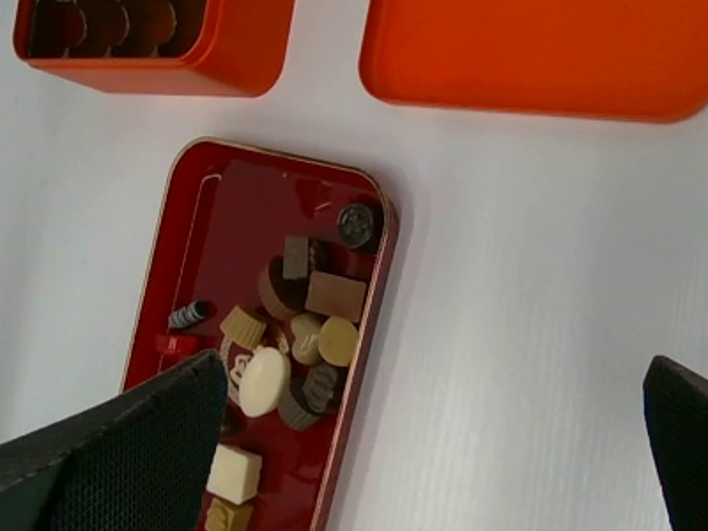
Would the test x > width / 2 evaluate to true for the red tray near (236, 199)? Answer in JSON.

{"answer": "no"}

To back away from the red tray near (236, 199), should the gripper move toward the right or left side of the image? Answer in JSON.

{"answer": "right"}

